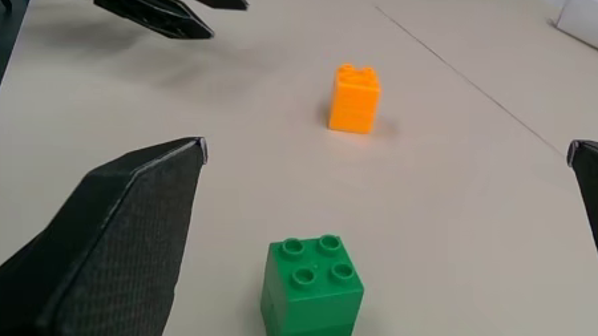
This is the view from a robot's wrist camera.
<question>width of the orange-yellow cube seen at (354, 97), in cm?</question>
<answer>3.3</answer>
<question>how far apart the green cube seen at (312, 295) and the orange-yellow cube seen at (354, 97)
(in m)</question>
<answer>0.190</answer>
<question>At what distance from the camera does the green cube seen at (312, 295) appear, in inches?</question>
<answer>7.6</answer>
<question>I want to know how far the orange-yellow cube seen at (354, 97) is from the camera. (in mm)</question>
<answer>366</answer>
